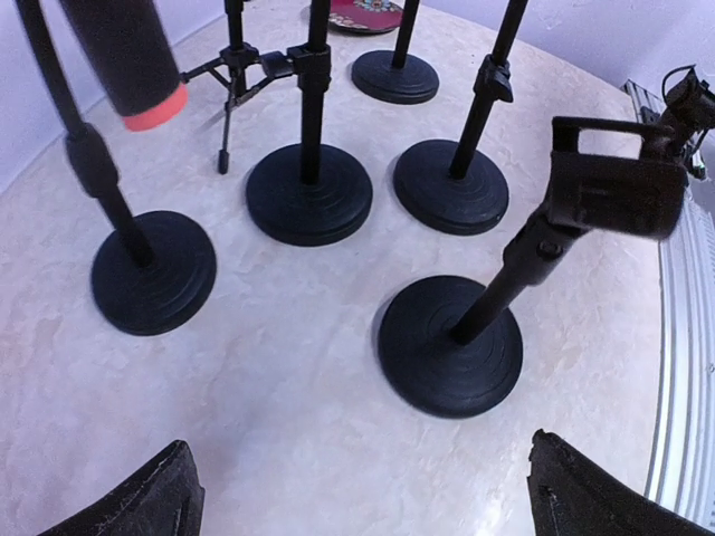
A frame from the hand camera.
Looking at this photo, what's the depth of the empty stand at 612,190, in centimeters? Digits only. 10.3
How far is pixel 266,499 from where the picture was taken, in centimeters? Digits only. 22.0
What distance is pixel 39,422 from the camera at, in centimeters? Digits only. 21.5
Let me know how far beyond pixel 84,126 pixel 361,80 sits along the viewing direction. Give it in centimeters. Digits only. 27.8
